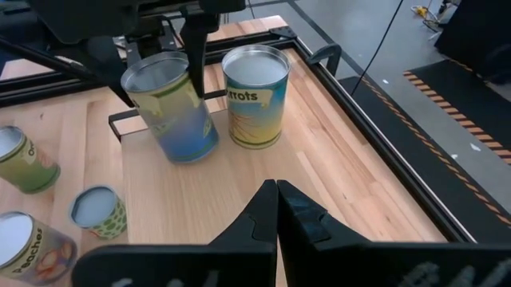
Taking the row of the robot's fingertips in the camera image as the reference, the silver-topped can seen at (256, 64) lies above it.
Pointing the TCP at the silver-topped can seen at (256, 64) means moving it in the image up.
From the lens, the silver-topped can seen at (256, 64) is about 25.8 centimeters away.
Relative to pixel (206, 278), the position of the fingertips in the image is higher.
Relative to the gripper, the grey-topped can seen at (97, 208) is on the left.
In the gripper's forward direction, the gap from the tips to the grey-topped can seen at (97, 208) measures 21.3 centimeters.
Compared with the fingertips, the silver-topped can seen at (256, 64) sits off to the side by 0.8 centimeters to the left.
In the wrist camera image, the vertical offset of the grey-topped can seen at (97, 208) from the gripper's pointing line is 15.6 centimeters down.
